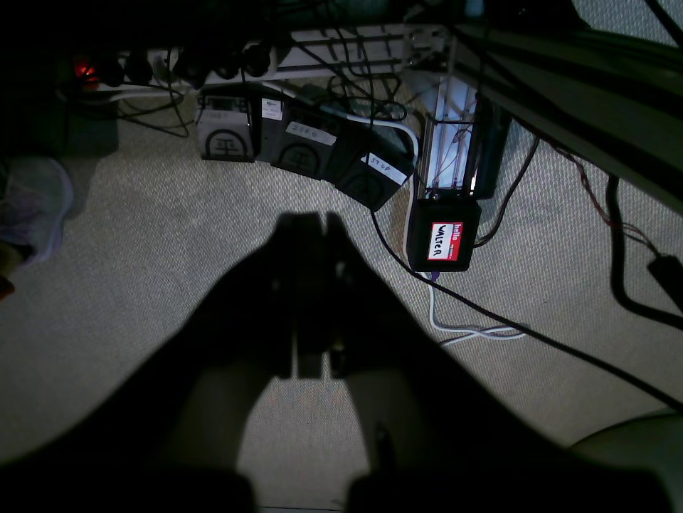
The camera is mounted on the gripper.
The range from the camera to pixel (x=457, y=205) is 64.5 cm.
Pixel (x=420, y=117) has a depth from the camera of 59.2 cm.
In camera coordinates, pixel (x=508, y=369) has a depth of 97.0 cm.
As far as I can tell, pixel (x=526, y=332) is 90.1 cm from the camera.
As far as I can tell, pixel (x=39, y=427) is 101.9 cm from the camera.
